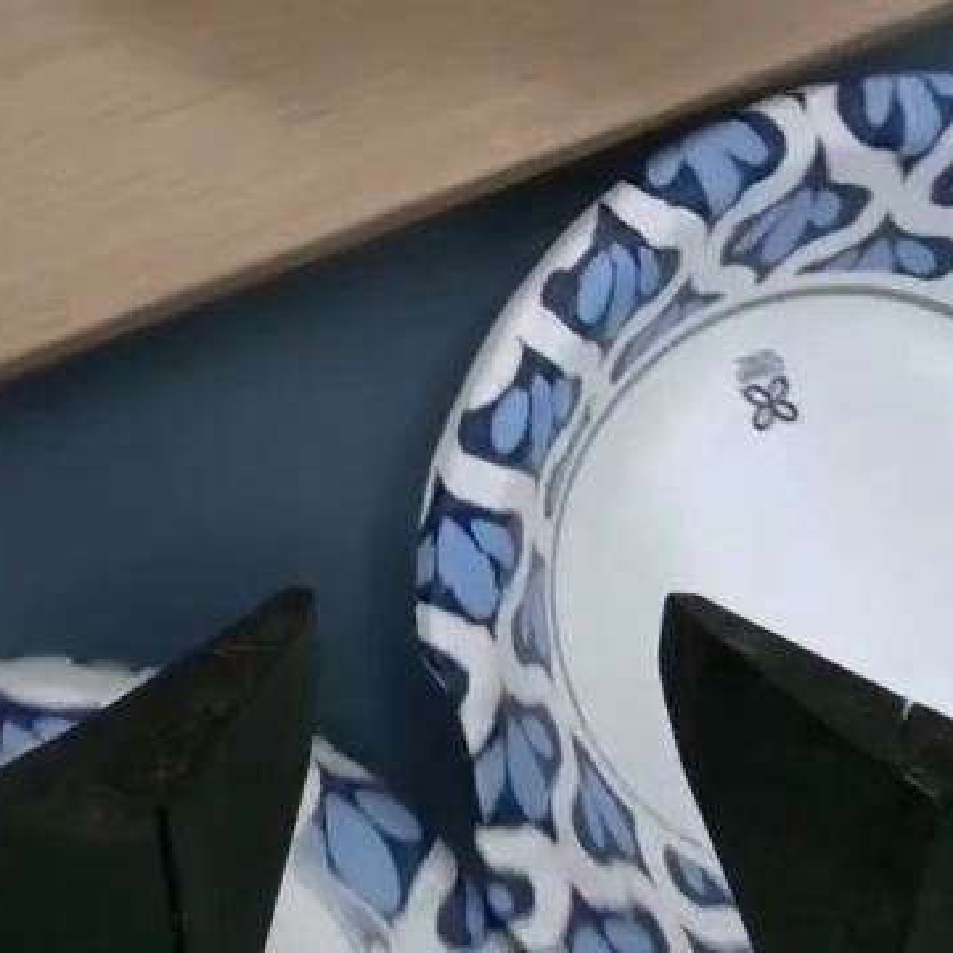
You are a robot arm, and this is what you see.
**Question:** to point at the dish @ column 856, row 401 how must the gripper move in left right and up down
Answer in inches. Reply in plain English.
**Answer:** Adjust 3.2 inches right and 0.4 inches up.

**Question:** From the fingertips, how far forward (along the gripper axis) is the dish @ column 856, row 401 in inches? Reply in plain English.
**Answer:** Roughly 3.0 inches.

